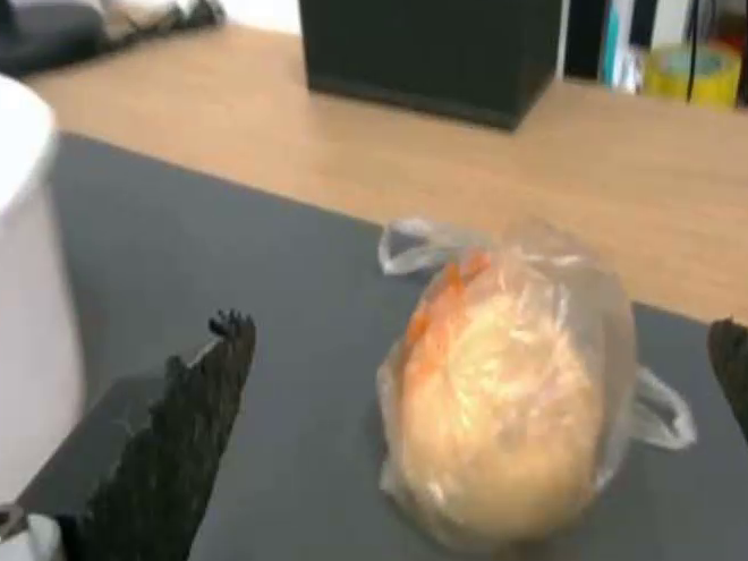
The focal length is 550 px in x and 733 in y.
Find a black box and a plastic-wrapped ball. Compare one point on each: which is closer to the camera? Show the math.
Black box: pixel (424, 24), depth: about 43.8 cm
Plastic-wrapped ball: pixel (503, 402), depth: about 18.8 cm
Comparison: 18.8 < 43.8
Closer: plastic-wrapped ball
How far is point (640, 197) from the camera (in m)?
0.365
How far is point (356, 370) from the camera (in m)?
0.257
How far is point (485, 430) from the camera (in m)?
0.188
